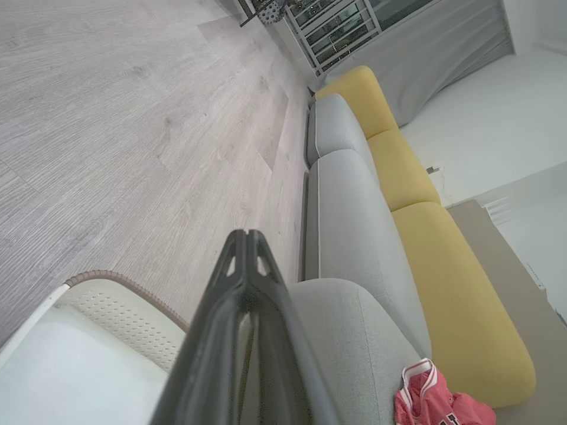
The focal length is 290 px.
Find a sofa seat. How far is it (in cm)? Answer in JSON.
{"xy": [480, 355], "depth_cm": 108.7}
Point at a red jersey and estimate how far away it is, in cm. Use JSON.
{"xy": [427, 406], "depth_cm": 46.8}
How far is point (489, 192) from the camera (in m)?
1.983
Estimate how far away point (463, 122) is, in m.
2.676
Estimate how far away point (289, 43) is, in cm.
336.9
